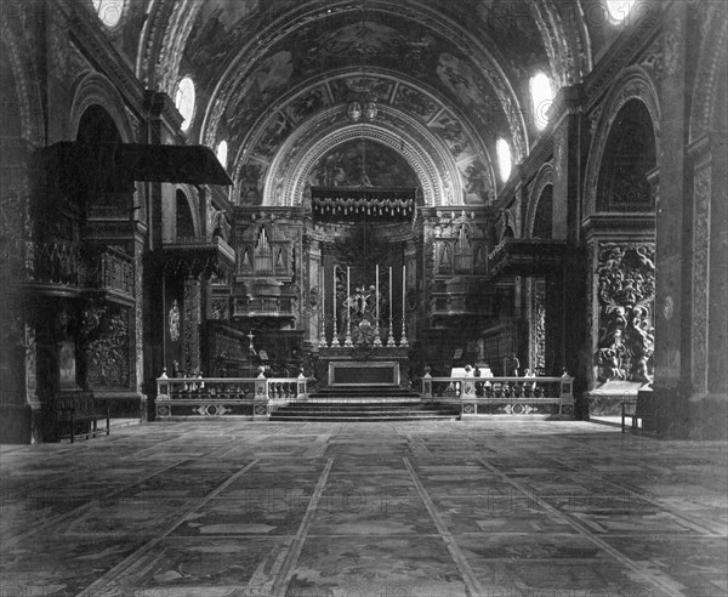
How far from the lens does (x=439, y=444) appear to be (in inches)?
417

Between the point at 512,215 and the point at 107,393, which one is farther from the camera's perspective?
the point at 512,215

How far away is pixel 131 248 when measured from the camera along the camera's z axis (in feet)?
51.9

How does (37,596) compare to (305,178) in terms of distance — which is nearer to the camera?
(37,596)

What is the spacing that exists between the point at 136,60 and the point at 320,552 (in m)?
14.7

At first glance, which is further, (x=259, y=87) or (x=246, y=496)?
(x=259, y=87)

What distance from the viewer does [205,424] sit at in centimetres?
1534

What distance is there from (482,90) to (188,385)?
44.3 feet

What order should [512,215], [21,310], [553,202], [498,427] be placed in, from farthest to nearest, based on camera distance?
[512,215]
[553,202]
[498,427]
[21,310]

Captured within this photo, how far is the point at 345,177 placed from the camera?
29.6m

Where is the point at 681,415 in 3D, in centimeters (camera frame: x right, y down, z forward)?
(491, 181, 1106)

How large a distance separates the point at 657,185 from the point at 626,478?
7332 mm

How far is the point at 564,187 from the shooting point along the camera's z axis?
55.6 ft

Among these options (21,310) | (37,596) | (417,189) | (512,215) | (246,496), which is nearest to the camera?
(37,596)

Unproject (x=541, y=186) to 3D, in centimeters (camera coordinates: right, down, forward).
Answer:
(495, -312, 1991)

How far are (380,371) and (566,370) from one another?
279 inches

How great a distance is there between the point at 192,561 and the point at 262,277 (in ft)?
76.0

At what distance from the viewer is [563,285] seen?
16.7 m

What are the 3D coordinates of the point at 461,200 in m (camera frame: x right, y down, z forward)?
(3.75, -3.75, 27.45)

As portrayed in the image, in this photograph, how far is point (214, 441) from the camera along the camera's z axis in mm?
11336

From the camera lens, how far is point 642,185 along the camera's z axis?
52.1 feet

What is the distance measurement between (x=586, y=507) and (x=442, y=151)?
23016 mm

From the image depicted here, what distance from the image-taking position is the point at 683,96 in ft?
37.2
